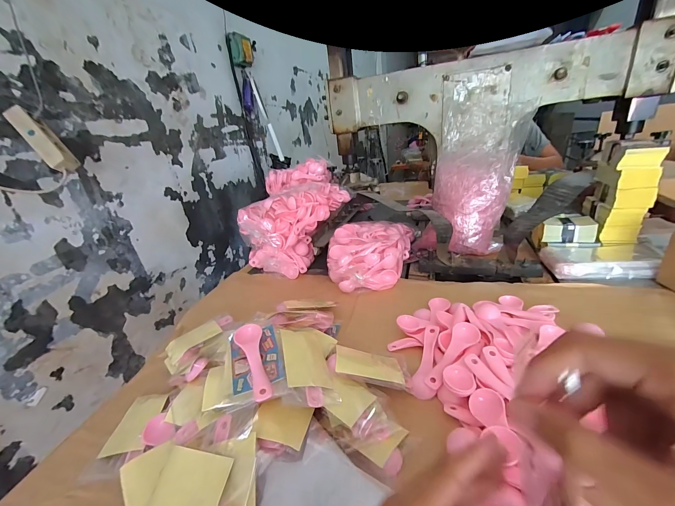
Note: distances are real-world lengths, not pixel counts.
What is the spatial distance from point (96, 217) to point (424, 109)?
3.144 ft

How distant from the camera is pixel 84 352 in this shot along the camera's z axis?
815 mm

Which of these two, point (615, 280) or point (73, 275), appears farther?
point (73, 275)

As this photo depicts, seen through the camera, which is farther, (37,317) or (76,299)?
(76,299)

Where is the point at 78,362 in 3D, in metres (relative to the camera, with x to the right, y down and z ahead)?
(-0.719, 0.304, 0.803)

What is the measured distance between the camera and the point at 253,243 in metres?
0.669

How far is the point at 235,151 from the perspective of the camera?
135.7 centimetres

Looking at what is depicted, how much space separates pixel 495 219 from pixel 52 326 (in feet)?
3.745

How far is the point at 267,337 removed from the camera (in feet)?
1.292

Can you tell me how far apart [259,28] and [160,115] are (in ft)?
2.629

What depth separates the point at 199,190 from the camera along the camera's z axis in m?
1.184

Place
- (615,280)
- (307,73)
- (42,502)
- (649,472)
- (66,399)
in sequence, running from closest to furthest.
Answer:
(649,472) < (42,502) < (615,280) < (66,399) < (307,73)

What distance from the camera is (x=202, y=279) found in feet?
3.966

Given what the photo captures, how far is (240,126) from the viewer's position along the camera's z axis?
1379 mm

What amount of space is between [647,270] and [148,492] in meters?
0.815

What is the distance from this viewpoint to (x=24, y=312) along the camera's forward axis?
2.303 ft

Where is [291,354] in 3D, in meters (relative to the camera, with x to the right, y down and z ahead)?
(-0.057, 0.127, 0.362)

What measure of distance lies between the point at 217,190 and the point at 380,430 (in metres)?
1.204

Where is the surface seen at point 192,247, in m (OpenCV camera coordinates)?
(-0.580, -0.020, 1.153)

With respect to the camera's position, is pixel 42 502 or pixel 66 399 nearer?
pixel 42 502

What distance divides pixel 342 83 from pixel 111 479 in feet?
2.911

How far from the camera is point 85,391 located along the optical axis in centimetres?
81.8

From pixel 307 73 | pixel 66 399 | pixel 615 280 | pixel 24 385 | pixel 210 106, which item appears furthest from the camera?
pixel 307 73
